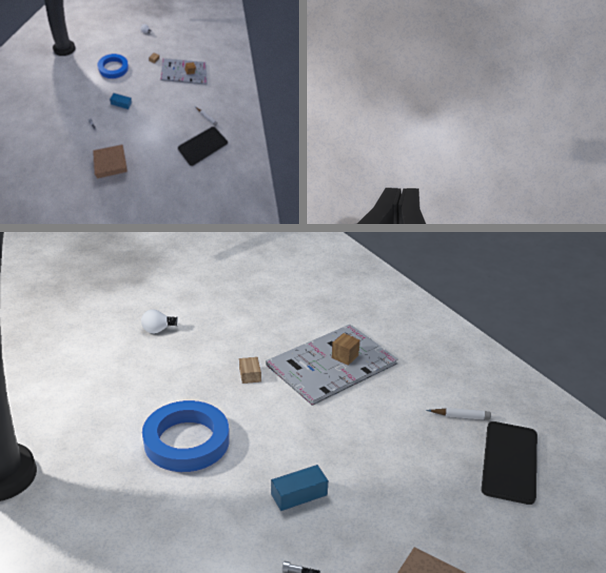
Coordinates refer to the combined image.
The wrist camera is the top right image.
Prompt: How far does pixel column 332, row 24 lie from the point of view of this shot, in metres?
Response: Roughly 0.25 metres

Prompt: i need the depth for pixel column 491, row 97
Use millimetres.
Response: Roughly 270 millimetres

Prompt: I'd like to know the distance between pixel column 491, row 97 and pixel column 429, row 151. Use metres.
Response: Roughly 0.08 metres

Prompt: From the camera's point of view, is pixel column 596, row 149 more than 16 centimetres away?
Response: Yes

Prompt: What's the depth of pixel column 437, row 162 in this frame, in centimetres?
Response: Roughly 28 centimetres

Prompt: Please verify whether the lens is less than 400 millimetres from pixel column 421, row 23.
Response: Yes

